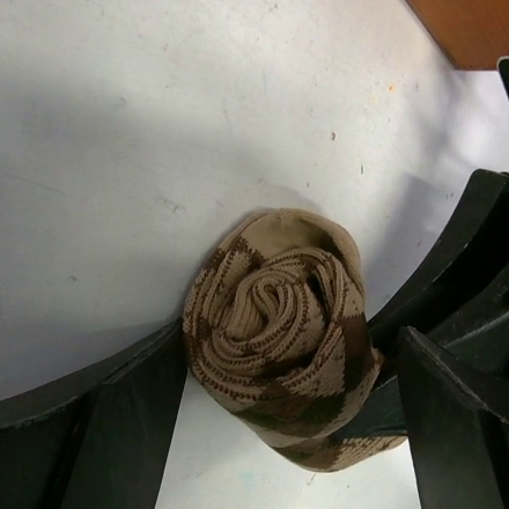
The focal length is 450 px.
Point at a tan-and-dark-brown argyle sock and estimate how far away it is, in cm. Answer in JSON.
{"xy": [281, 352], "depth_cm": 13.8}
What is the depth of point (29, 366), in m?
0.120
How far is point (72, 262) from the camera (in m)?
0.121
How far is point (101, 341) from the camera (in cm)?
13.3
